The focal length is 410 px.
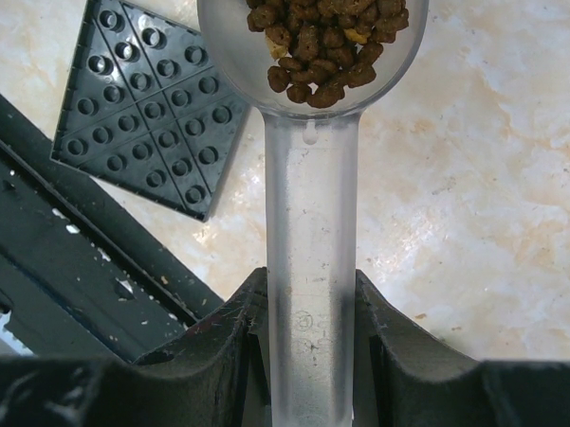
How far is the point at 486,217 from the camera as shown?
297mm

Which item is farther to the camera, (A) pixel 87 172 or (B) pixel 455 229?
(A) pixel 87 172

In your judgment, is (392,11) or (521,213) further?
(521,213)

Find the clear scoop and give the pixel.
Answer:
(310, 206)

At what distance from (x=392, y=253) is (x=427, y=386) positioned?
281 mm

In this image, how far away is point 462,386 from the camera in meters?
0.04

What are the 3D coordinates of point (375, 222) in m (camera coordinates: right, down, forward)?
(0.070, 0.007, 0.311)

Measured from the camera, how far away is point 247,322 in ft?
0.31

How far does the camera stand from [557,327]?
12.04 inches

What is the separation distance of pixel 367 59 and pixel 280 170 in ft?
0.11

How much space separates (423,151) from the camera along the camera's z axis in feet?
0.97

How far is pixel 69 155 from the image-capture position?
1.076 feet

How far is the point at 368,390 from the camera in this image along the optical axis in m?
0.07

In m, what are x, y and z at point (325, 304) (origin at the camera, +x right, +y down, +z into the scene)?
(0.011, 0.024, 0.105)

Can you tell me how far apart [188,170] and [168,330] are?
140 millimetres

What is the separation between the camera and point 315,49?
0.09 m

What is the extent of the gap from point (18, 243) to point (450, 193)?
13.79 inches

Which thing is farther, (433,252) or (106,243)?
(106,243)
